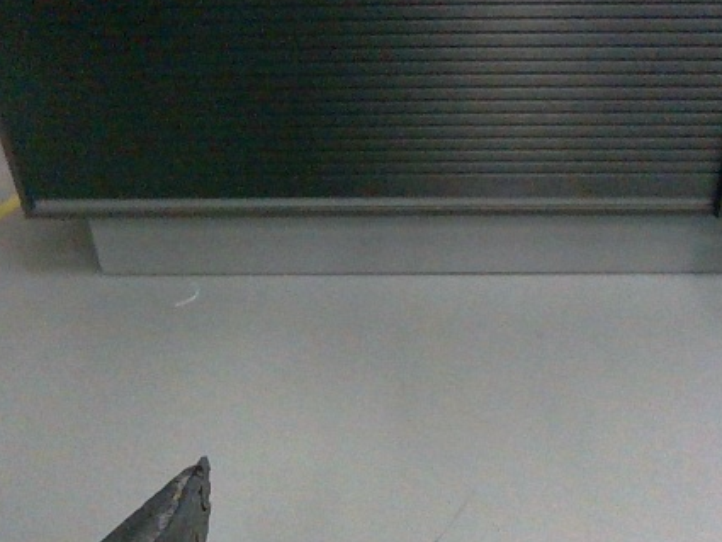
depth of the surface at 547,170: Around 1.250 m
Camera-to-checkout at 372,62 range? Around 1.207 m
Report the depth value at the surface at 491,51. Around 1.178 m
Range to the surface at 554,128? Around 1.218 m
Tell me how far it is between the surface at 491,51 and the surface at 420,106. Around 0.152 m
